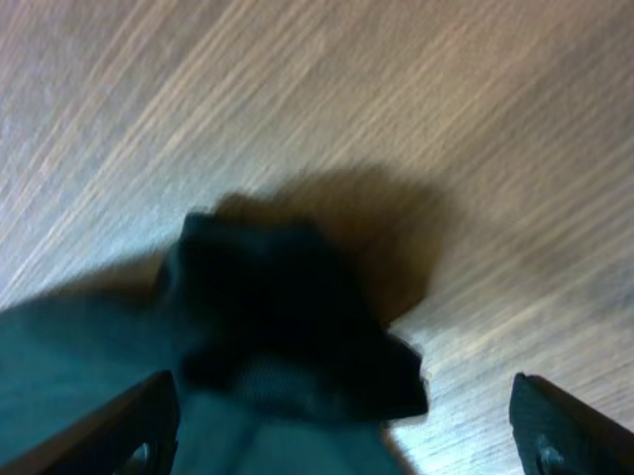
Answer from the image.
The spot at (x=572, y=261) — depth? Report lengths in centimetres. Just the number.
10.9

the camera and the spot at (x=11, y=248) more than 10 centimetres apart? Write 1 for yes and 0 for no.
1

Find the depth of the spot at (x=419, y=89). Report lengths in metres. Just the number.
0.119

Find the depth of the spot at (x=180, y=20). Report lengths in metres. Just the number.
0.148

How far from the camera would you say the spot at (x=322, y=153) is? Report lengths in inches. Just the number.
5.3

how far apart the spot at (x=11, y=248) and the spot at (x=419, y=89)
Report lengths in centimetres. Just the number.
19.8

